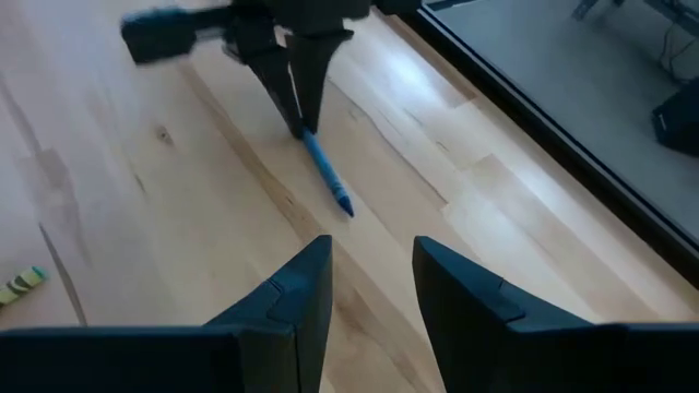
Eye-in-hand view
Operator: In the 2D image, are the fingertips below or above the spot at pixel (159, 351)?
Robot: above
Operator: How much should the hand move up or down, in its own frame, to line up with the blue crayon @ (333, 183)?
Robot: 2.6 centimetres down
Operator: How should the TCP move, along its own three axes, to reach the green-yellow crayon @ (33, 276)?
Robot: 17.7 centimetres left, then 5.0 centimetres down, then 6.4 centimetres forward
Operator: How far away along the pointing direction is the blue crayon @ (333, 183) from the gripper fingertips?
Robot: 14.6 centimetres
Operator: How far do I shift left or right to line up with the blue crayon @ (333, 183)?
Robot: 2.2 centimetres left
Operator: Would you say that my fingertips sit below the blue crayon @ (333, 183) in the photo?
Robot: yes
